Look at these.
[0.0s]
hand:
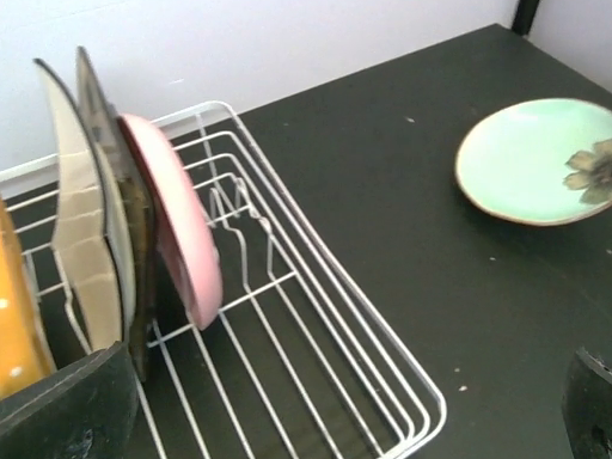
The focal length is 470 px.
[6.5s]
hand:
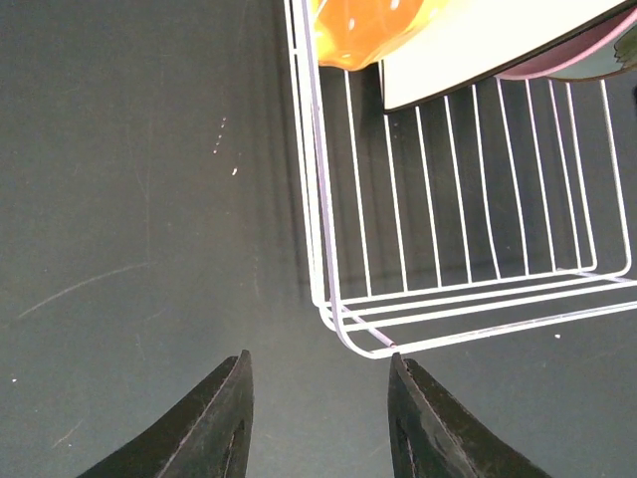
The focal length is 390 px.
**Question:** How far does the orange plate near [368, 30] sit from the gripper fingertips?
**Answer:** 213 mm

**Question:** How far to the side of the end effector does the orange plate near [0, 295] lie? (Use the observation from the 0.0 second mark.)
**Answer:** Left by 222 mm

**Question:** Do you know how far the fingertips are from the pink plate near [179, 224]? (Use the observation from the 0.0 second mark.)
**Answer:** 265 mm

